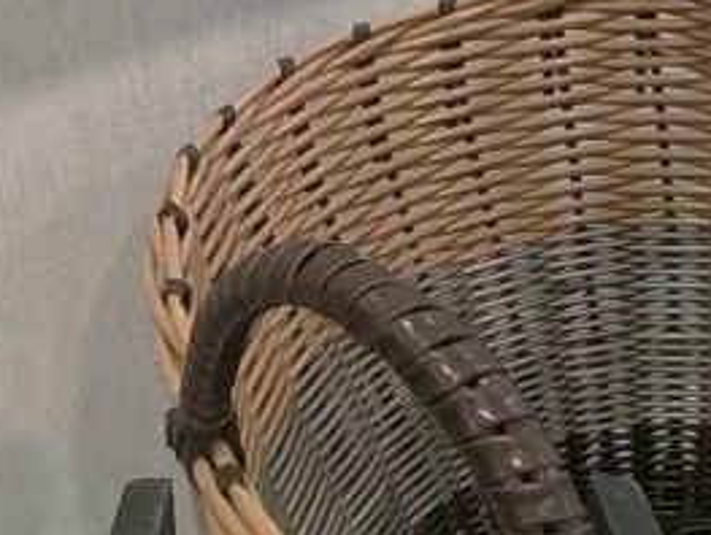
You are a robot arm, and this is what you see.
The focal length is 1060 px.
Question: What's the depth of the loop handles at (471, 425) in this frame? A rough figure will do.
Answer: 14 cm

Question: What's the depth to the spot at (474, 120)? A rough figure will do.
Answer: 46 cm

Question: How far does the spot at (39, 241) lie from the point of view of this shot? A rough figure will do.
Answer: 49 cm

